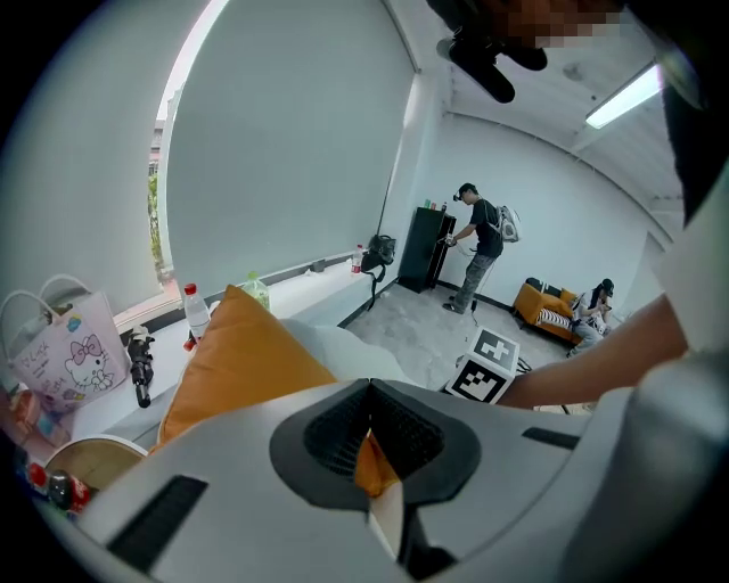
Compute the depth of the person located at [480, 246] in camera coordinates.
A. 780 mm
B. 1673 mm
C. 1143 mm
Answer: B. 1673 mm
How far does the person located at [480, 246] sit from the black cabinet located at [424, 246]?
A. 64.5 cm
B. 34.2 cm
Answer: A. 64.5 cm
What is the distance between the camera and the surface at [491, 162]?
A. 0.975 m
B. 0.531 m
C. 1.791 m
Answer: C. 1.791 m
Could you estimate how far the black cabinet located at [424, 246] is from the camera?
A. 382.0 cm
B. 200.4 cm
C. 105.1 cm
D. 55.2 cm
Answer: B. 200.4 cm
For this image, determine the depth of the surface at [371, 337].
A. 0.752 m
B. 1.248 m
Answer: B. 1.248 m
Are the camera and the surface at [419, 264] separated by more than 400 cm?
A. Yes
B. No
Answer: B. No
